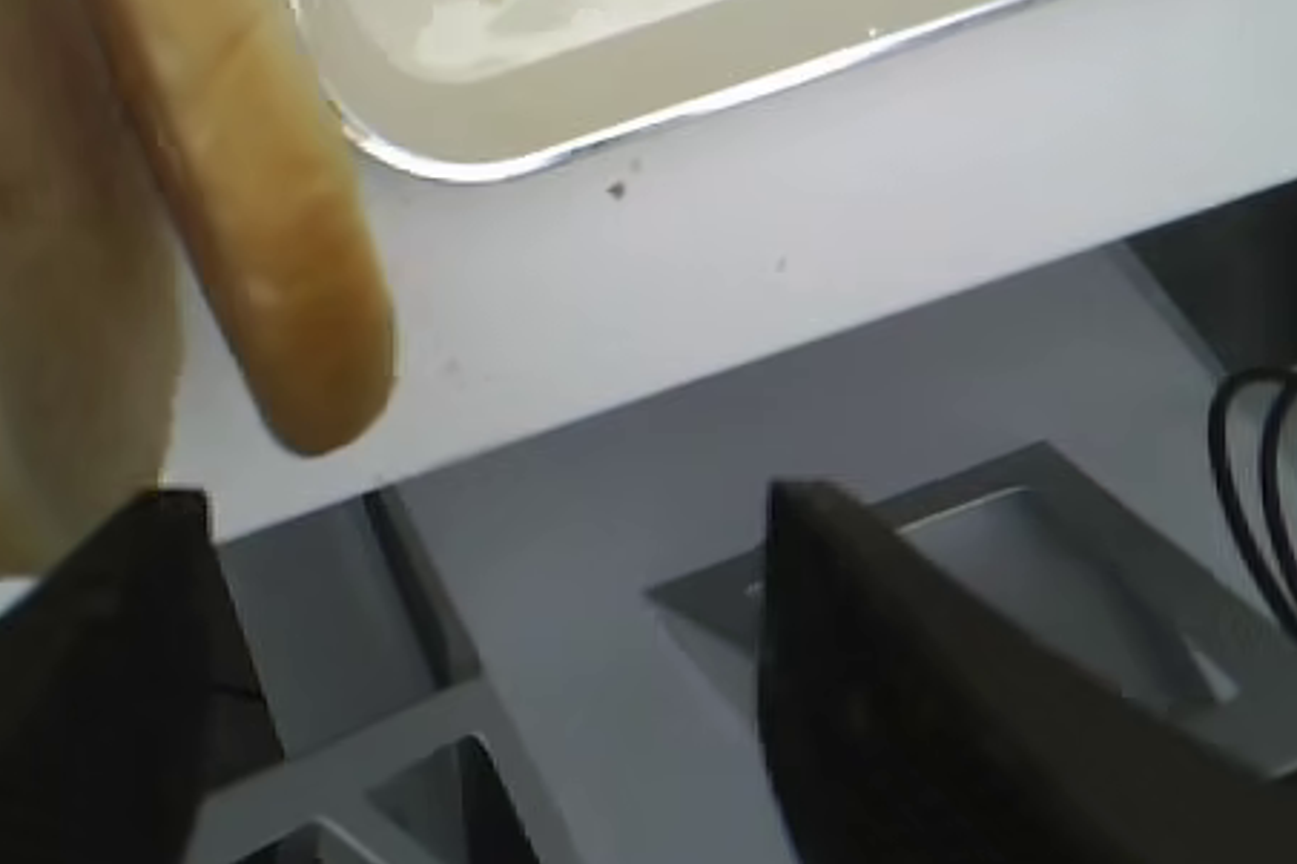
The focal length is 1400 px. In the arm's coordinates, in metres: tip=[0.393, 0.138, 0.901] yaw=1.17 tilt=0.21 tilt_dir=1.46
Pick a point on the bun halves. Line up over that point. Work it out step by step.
Bun halves: at (81, 159)
Spot straight below the gripper: (413, 393)
Offset right in the picture: about -0.038 m
Offset up in the picture: about 0.020 m
Picture right, in the arm's axes = (cos(yaw), sin(yaw)) = (cos(1.17), sin(1.17)) = (0.390, 0.921)
Picture up, in the arm's axes = (-sin(yaw), cos(yaw)) = (-0.921, 0.390)
Move = offset right * picture right + offset up * picture up = -0.038 * (0.390, 0.921) + 0.020 * (-0.921, 0.390) = (-0.033, -0.027) m
Goal = tip + move = (0.393, 0.138) + (-0.033, -0.027) = (0.360, 0.111) m
Length of the move = sqrt((-0.033)^2 + (-0.027)^2) = 0.043 m
Lined up before the move (within 0.02 m)? 0.043 >= 0.02, so no
